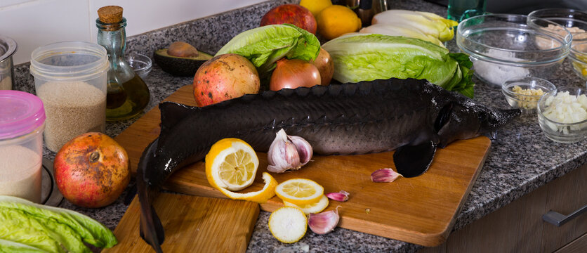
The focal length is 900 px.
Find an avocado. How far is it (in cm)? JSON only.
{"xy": [180, 62], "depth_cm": 152.0}
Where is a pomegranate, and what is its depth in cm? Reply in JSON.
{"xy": [92, 170], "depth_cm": 114.7}
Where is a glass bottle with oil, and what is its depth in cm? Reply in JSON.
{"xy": [119, 70], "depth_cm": 135.2}
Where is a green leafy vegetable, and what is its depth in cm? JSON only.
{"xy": [398, 62], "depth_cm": 150.1}
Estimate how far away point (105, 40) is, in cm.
132.2
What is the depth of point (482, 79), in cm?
157.4
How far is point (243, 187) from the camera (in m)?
1.204
